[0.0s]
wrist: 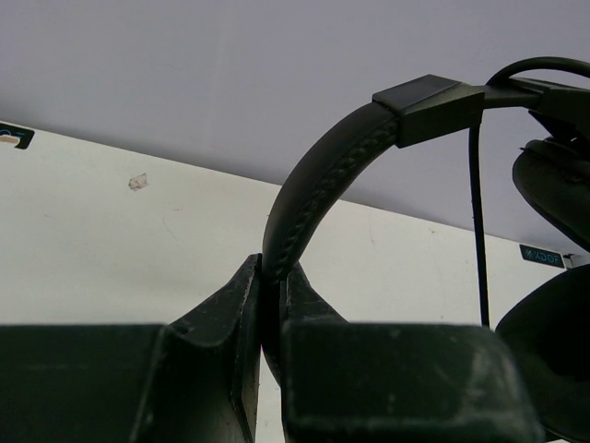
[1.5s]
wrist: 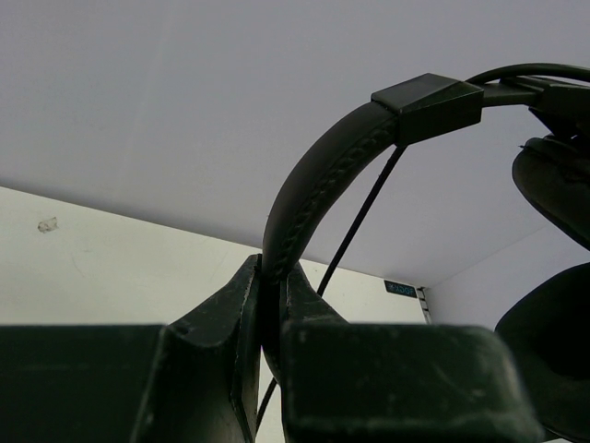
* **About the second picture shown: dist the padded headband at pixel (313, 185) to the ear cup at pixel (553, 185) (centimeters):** 8
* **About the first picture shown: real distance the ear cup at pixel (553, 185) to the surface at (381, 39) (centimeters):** 31
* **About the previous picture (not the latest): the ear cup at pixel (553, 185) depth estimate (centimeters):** 12
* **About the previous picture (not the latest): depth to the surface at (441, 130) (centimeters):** 11
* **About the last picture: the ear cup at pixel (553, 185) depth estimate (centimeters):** 12
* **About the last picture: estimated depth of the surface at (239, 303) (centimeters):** 9
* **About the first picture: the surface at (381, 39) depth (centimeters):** 38
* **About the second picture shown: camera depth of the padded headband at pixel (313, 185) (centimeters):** 11
